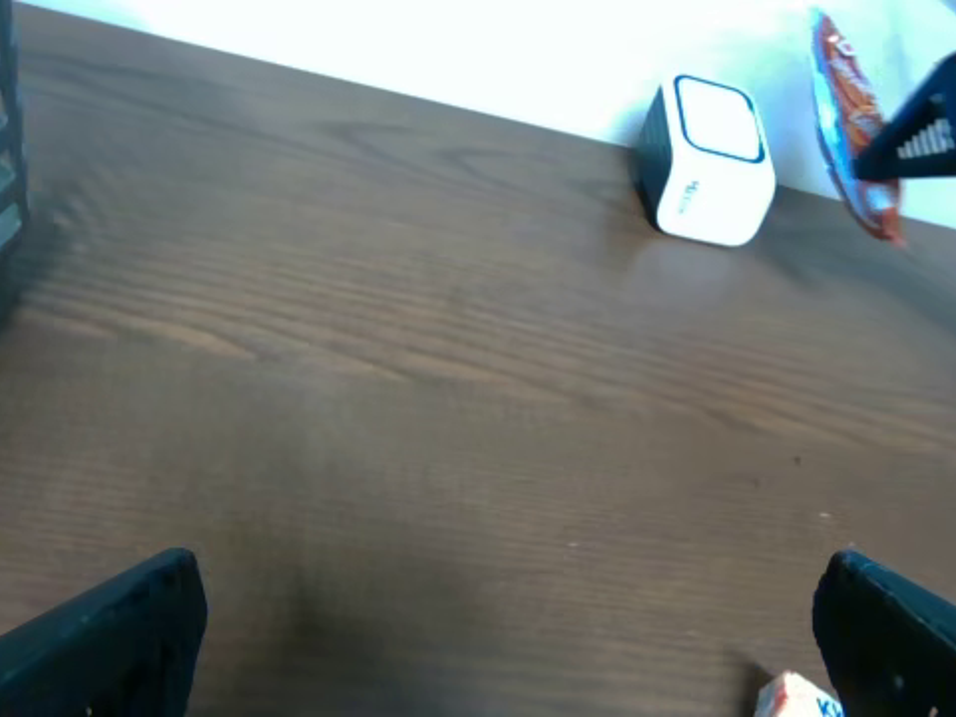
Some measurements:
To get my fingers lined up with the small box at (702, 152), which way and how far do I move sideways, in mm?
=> 145 mm right.
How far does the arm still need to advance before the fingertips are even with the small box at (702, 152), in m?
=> 0.426 m.
